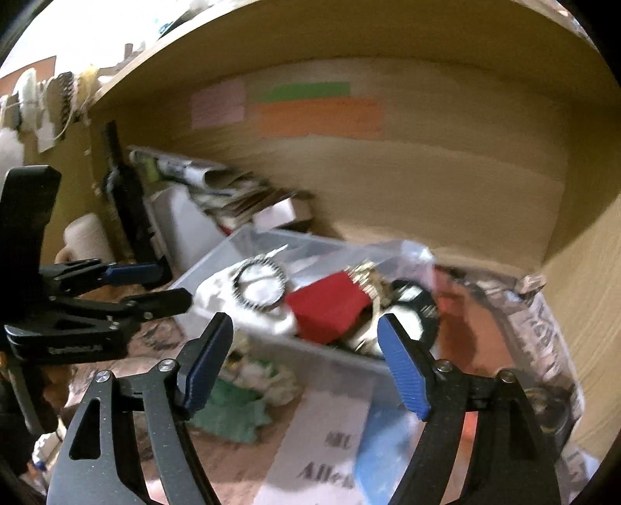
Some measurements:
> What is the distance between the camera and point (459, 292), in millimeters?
320 mm
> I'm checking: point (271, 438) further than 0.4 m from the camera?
nope
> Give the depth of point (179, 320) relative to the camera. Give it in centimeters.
23.4 cm
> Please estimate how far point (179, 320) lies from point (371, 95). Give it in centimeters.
37.8 cm
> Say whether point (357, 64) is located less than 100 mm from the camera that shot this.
nope
